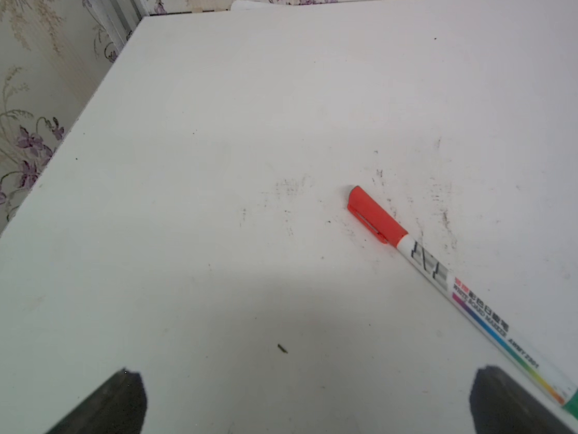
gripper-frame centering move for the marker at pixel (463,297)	3.0 inches to the right; 1.4 inches down
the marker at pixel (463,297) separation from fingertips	4.3 inches
